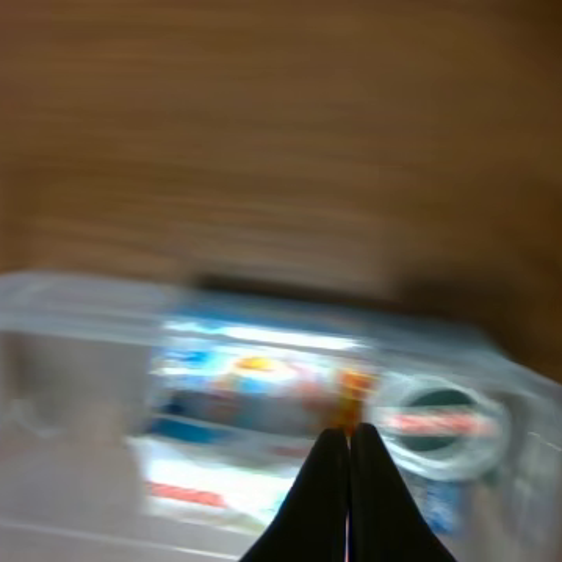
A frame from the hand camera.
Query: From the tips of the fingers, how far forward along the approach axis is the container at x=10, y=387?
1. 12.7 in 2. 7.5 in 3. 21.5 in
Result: 2. 7.5 in
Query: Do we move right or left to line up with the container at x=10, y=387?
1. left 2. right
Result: 1. left
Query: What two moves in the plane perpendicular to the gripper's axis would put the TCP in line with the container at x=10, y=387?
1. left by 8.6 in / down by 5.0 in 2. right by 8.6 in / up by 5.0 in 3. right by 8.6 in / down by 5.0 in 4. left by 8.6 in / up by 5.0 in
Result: 1. left by 8.6 in / down by 5.0 in
